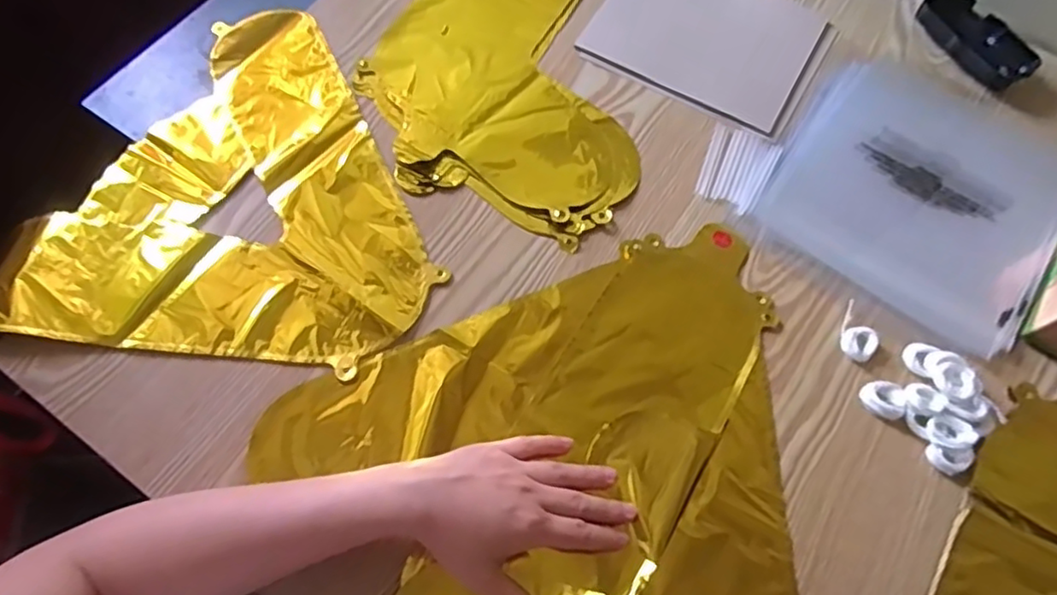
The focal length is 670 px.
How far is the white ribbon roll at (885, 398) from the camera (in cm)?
47.8
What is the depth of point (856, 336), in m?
0.49
